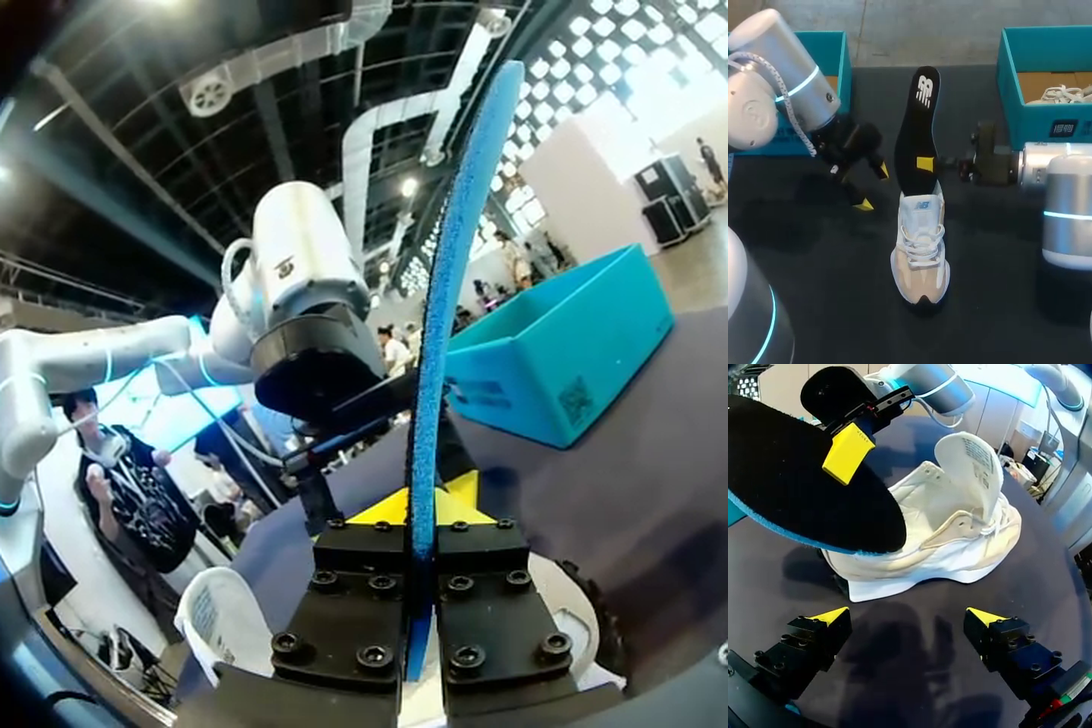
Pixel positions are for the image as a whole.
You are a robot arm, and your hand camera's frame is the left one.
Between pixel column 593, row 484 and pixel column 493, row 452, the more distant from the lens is pixel column 493, row 452.
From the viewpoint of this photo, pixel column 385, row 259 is 7.793 meters away.
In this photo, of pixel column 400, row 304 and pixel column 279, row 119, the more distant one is pixel column 400, row 304.
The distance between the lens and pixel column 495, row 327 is 0.654 meters.
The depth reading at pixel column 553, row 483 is 0.260 meters.
